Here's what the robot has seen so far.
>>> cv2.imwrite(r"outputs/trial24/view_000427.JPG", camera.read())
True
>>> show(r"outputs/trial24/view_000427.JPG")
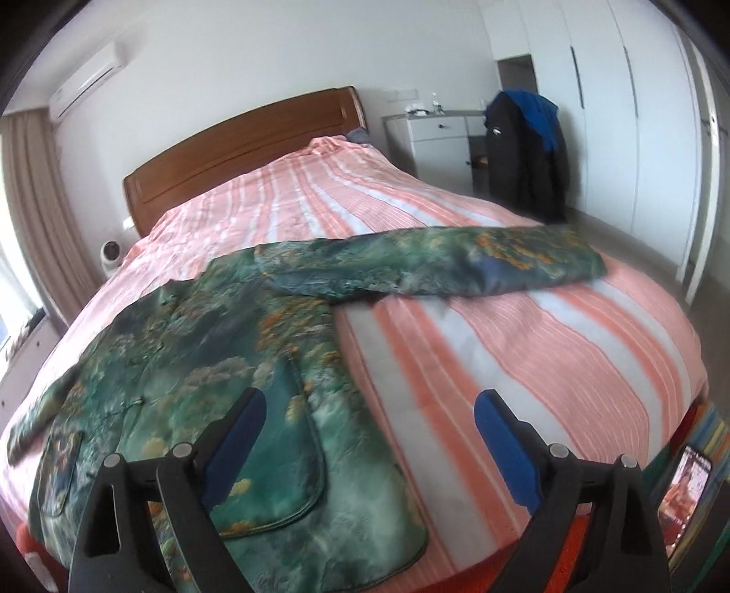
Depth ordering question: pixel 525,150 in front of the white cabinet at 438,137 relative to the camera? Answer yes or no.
yes
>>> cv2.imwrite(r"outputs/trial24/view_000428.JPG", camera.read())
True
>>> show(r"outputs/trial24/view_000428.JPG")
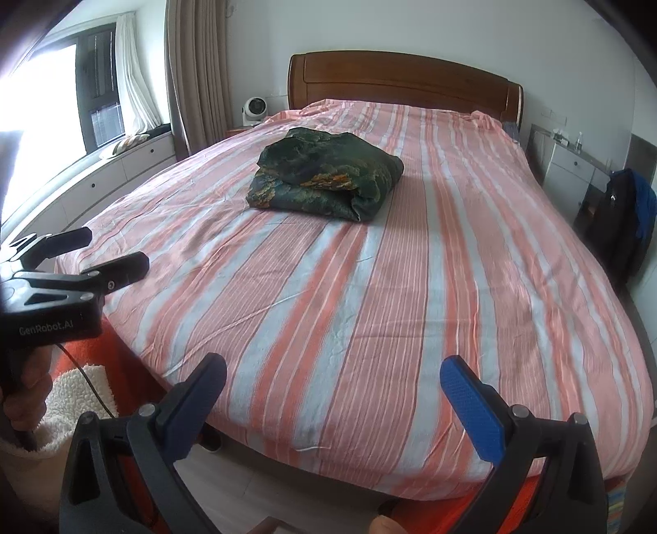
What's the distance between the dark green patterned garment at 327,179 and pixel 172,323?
1.2 feet
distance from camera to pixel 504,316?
0.9 feet
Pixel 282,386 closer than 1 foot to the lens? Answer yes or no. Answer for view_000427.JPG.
yes
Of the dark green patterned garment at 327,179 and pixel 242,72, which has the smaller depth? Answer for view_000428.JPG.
the dark green patterned garment at 327,179
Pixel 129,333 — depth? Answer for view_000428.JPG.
0.8 feet
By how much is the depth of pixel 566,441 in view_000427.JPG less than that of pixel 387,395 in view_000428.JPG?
0.3 feet
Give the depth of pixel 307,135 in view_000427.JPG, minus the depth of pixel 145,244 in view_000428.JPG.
4.2 feet
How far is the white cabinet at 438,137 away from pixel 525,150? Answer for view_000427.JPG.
2.0 feet
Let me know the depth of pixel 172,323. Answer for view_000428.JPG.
0.9 feet
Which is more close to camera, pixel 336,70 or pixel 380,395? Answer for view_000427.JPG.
pixel 380,395
